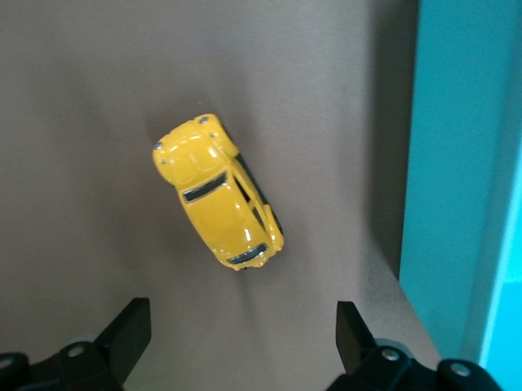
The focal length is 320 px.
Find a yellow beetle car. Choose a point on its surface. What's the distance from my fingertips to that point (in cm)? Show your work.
Where the fingertips would meet: at (243, 318), depth: about 16.4 cm
Yellow beetle car: at (196, 158), depth: about 18.7 cm
Forward = object depth - fingertip depth = 18.7 - 16.4 = 2.3 cm
Right of the fingertips: about -2.9 cm
Down from the fingertips: about -8.6 cm
Total distance = sqrt(forward^2 + right^2 + down^2) = sqrt(2.3^2 + (-2.9)^2 + (-8.6)^2) = 9.4 cm
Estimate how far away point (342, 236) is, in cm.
22.8
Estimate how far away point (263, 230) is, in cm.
19.7
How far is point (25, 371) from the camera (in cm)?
10.1
